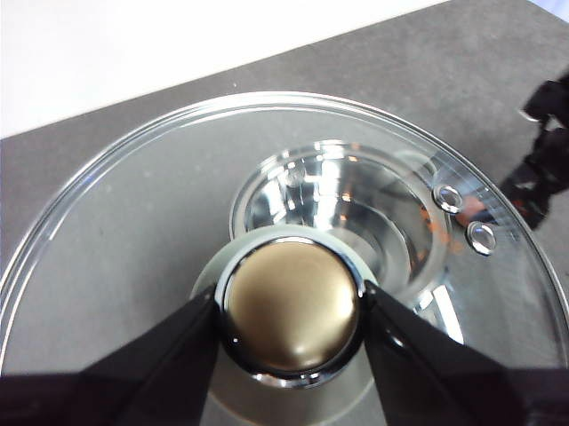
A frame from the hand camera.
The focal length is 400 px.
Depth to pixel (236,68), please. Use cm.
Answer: 82.5
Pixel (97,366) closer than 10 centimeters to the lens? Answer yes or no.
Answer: Yes.
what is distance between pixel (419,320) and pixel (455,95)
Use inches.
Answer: 29.9
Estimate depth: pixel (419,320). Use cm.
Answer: 10.1
